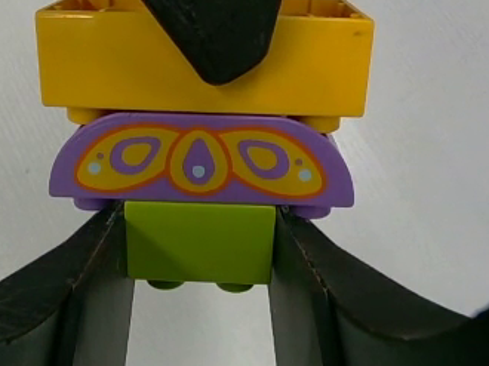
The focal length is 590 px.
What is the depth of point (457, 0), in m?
0.314
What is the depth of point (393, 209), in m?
0.281
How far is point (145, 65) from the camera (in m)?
0.113
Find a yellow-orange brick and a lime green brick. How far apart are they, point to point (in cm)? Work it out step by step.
Yellow-orange brick: pixel (131, 67), depth ≈ 11.3 cm
Lime green brick: pixel (199, 242), depth ≈ 12.5 cm
Offset across the image ≈ 3.8 cm
Depth offset = 12.5 - 11.3 = 1.2 cm
Straight-line distance = sqrt(offset across the image^2 + depth offset^2) = sqrt(3.8^2 + 1.2^2) = 4.0 cm
